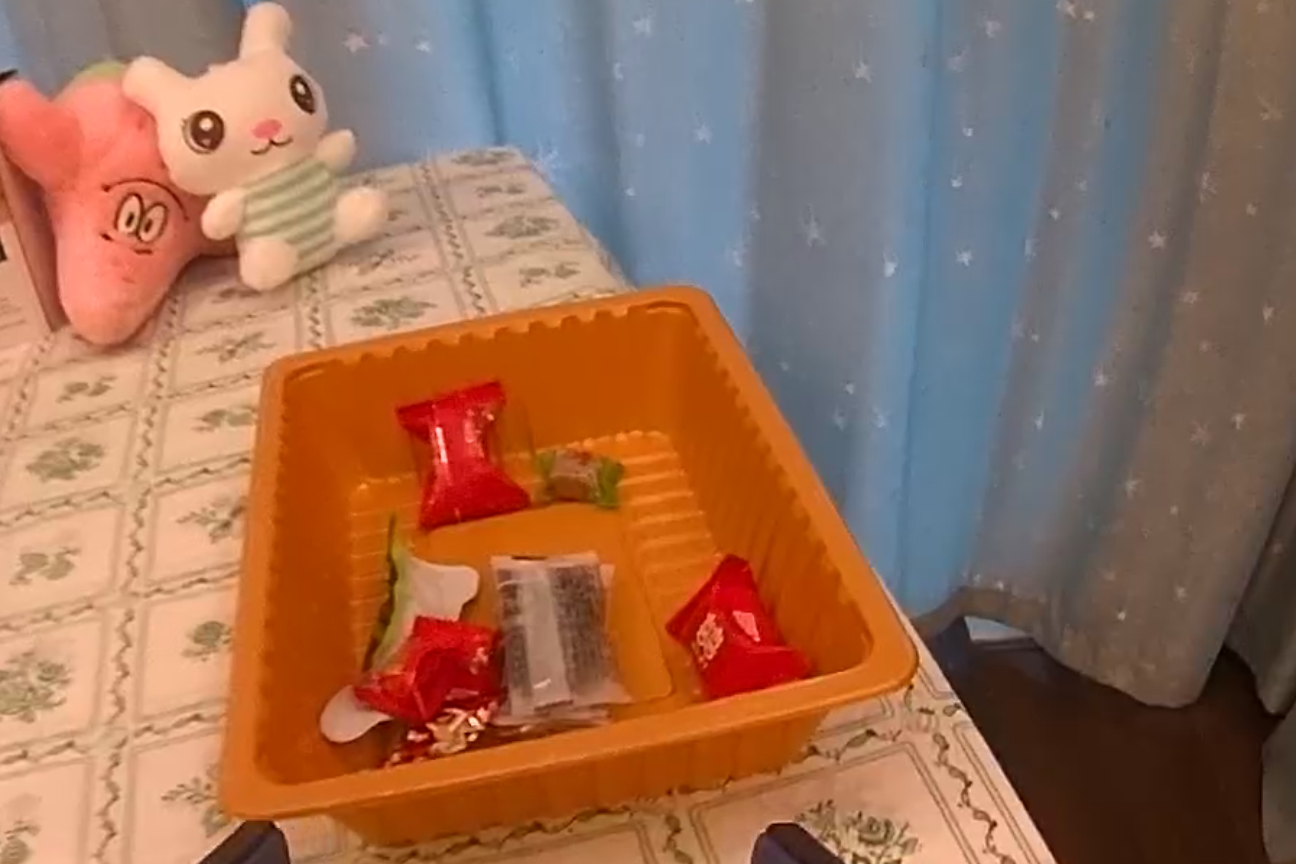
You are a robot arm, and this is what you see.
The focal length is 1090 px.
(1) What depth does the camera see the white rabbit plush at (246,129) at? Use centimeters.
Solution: 65.6 centimeters
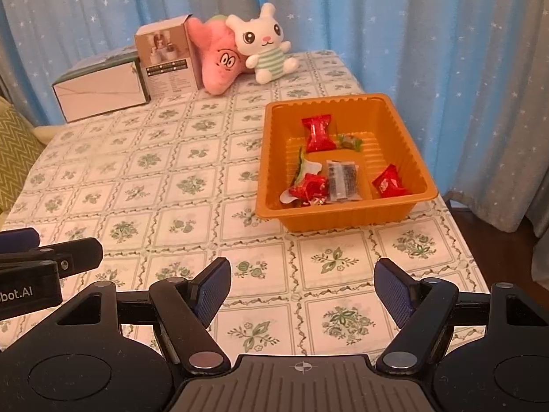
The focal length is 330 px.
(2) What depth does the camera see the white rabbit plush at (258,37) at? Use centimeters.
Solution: 71.7 centimeters
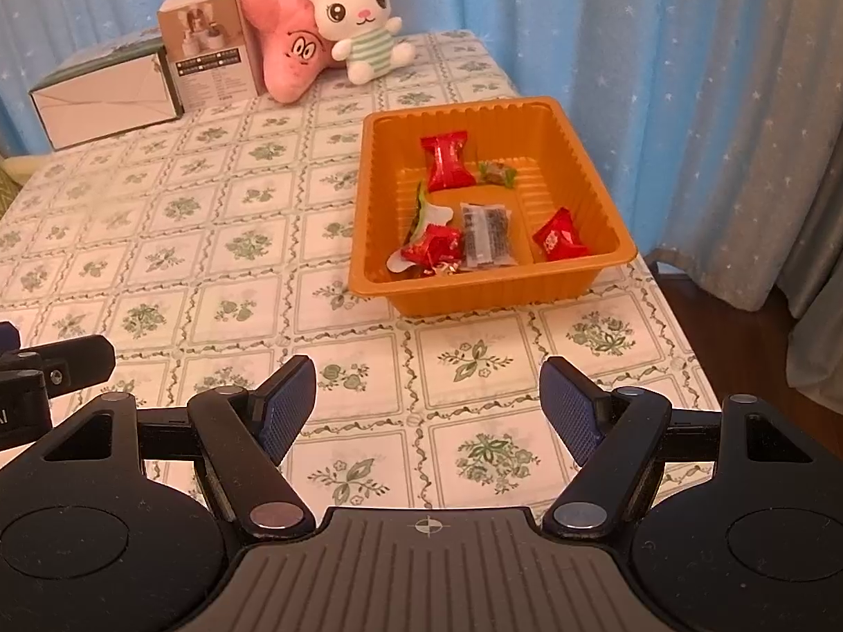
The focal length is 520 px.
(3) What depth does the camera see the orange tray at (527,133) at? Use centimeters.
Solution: 57.5 centimeters
